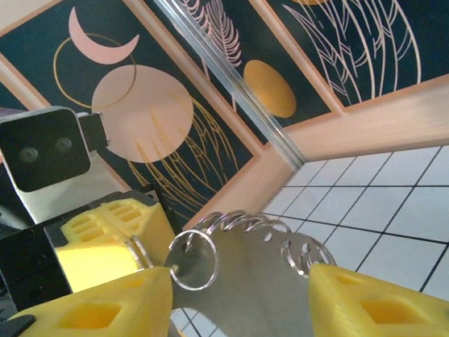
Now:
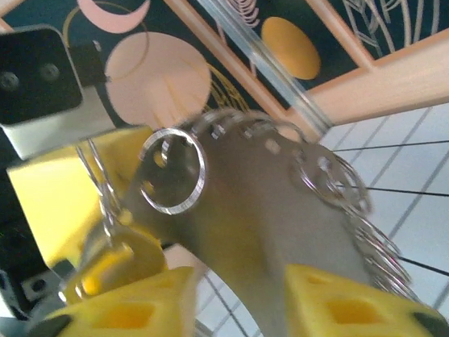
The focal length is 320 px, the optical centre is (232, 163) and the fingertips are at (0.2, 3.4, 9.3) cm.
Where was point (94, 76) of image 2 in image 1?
[99, 142]
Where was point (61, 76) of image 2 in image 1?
[73, 146]
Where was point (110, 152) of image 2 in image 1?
[143, 239]
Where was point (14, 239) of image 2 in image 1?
[34, 291]
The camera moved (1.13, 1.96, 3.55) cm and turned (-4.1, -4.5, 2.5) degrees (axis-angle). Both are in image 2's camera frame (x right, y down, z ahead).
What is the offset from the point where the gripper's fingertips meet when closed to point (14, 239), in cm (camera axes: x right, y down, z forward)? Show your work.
Same point in image 1: (34, 291)
Lens distortion: small
Corrected for the turn = (34, 291) rotated by (4.1, 4.5, -2.5) degrees = (76, 268)
Shift in x = 76 - 14 = 62 px
Pixels from centre = 76 - 232 = -156 px
Depth = (focal length · move right - pixels from centre · move ahead) / shift = (320 · 1.13 - (-156) · 3.55) / 62 = (361.6 - (-553.8)) / 62 = 915.4 / 62 = 14.8 cm
Right of the camera ≈ -10.3 cm
Down from the camera ≈ 3.5 cm
From the fingertips = (right, down, depth) - fingertips = (-10.3, 3.5, 14.8) - (0.2, 3.4, 9.3) = (-10.5, 0.1, 5.5) cm
Between the fingers? no
